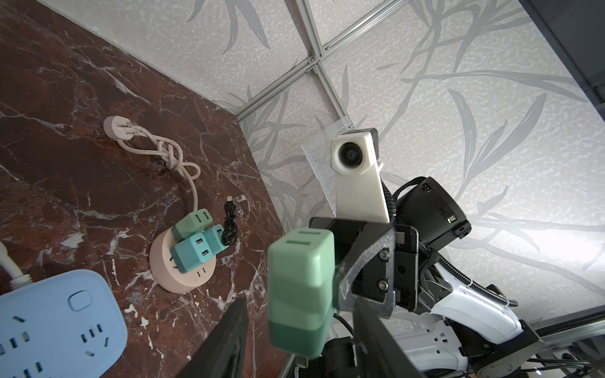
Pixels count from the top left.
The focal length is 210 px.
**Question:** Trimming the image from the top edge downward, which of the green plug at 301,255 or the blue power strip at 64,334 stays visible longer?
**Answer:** the blue power strip

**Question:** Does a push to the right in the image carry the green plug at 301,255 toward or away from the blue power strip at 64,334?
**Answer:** away from

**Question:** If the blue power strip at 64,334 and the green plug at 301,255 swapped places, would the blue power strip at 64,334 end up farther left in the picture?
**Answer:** no

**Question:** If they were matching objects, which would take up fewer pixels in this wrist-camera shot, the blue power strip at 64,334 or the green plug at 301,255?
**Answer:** the blue power strip

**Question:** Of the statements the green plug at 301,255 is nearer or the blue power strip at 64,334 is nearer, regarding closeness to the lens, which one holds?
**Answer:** the green plug is nearer

